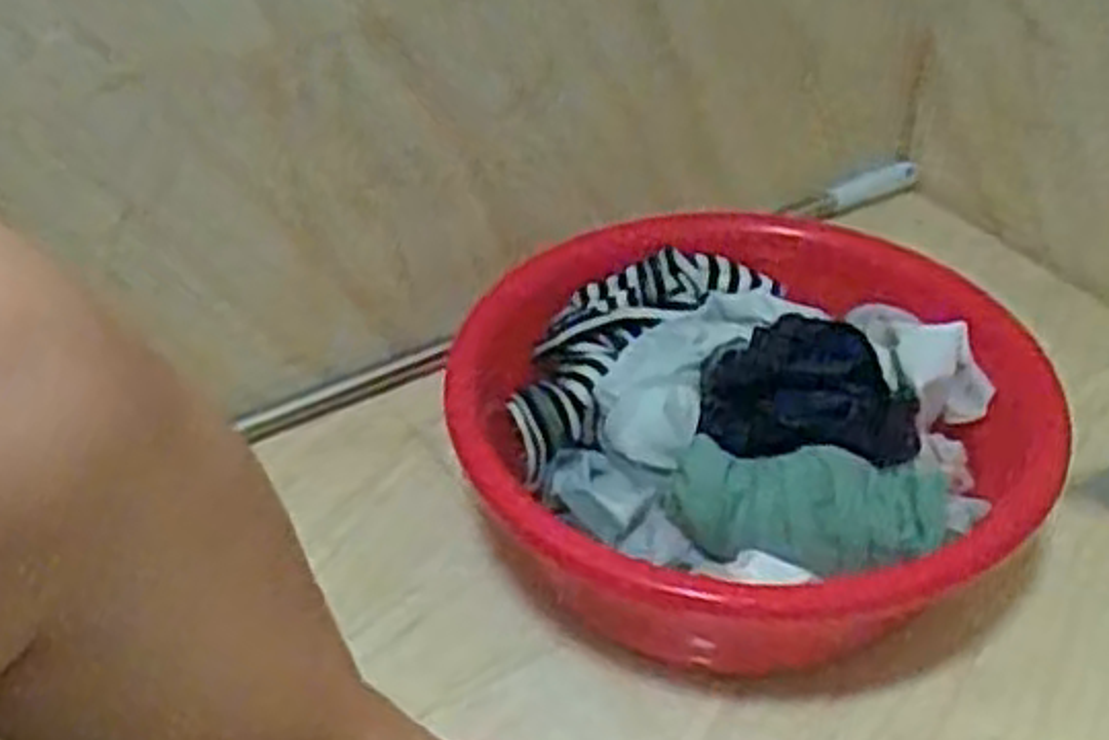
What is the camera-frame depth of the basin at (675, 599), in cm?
82.9
